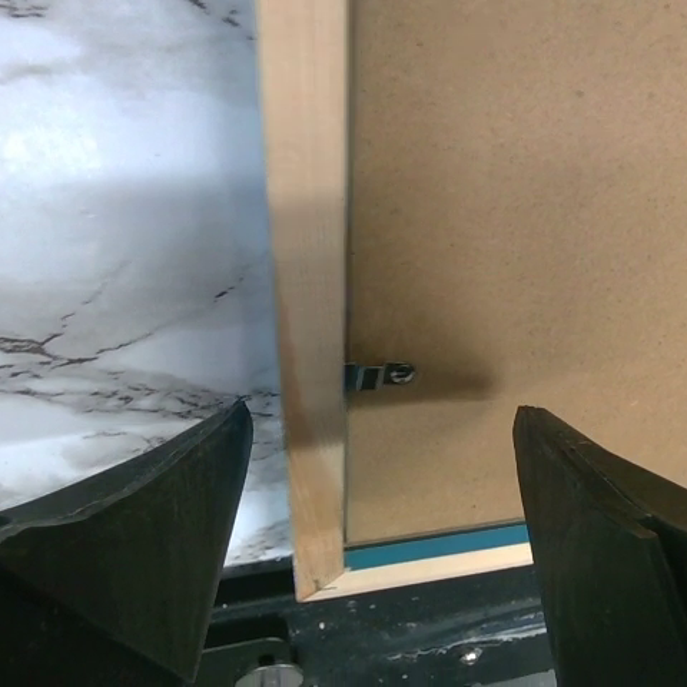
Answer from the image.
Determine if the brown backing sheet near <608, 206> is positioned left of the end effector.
No

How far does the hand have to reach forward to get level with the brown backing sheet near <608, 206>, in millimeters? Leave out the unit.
35

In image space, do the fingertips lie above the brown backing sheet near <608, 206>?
No

